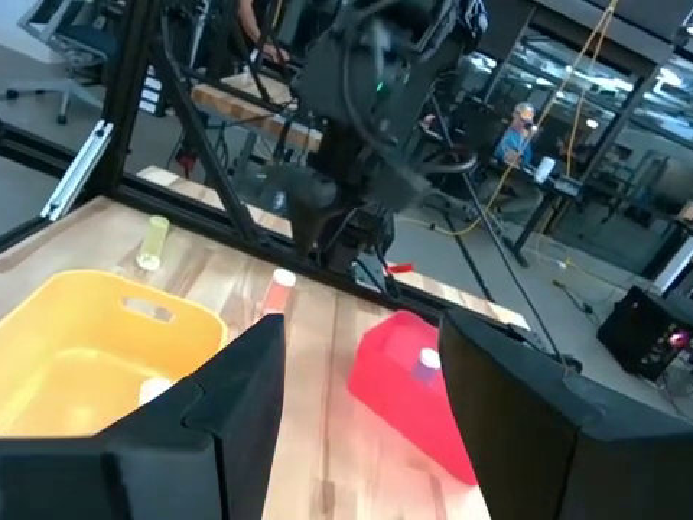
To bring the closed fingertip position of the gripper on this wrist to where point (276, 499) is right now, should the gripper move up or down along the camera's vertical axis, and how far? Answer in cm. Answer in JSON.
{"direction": "down", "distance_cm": 16.9}

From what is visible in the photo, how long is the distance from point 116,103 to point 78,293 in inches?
13.11

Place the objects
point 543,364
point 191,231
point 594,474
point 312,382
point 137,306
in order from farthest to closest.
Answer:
point 191,231 > point 312,382 > point 137,306 > point 543,364 > point 594,474

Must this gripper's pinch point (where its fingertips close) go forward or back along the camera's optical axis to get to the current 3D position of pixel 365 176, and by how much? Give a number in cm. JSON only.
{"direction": "forward", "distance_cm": 32.0}

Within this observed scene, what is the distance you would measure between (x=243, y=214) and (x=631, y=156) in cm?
517.2

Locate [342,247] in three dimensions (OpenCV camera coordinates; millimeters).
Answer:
(-6, -18, 701)

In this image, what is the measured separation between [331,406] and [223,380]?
43.4cm

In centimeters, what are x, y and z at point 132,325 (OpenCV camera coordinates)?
(-18.6, 5.7, 40.2)

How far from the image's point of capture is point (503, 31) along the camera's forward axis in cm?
454.2

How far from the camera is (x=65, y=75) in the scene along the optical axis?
3.58 meters

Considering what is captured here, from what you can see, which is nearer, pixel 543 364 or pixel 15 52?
pixel 543 364

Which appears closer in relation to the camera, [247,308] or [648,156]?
[247,308]

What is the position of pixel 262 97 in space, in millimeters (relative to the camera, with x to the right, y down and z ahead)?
(-309, -591, 1699)

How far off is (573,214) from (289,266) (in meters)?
5.06

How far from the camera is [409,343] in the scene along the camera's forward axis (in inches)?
22.83

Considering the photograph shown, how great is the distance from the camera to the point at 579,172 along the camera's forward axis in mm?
4803

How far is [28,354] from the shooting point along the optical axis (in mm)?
343

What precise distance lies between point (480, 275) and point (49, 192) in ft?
10.49

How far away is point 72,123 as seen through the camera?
2.96m

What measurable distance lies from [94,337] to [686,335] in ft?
11.87

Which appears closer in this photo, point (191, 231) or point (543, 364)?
point (543, 364)

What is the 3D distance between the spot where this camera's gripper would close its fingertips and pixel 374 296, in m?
0.61

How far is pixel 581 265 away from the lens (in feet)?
16.37

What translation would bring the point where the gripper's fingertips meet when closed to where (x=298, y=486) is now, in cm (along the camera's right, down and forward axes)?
(-4.6, 16.8, 27.7)

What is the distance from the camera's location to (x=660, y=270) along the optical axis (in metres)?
5.04

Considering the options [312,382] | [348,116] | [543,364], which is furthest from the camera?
[312,382]

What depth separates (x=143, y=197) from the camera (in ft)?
2.23
